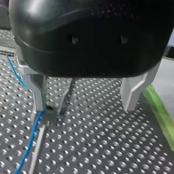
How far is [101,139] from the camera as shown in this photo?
0.378 metres

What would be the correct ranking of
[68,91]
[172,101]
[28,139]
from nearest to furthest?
1. [68,91]
2. [28,139]
3. [172,101]

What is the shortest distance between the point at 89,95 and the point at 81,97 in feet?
0.078

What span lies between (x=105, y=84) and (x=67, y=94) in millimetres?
342

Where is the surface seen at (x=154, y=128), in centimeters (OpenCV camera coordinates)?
(13.3, 8.3, 45.3)

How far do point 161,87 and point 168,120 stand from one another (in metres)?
0.151

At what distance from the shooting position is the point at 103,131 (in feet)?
1.305

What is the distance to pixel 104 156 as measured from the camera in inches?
13.80

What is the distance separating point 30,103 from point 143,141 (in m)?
0.215

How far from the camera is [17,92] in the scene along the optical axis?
1.350 ft

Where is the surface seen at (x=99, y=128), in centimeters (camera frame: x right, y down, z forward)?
(2.2, 7.4, 40.1)

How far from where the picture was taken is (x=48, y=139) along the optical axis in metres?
0.340

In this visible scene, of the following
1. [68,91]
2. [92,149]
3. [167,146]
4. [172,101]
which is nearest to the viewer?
[68,91]

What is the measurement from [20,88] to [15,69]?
6.6 cm

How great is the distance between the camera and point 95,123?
407 mm

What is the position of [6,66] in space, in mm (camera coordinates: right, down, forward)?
(-173, -45, 471)

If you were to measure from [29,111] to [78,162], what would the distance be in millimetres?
124

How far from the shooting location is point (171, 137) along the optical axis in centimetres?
44.8

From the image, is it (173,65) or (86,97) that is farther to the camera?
(173,65)

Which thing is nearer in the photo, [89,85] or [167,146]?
[167,146]

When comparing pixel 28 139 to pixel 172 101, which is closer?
pixel 28 139

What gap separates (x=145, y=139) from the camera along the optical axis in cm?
41.8

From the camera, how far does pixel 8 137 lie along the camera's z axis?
12.60 inches
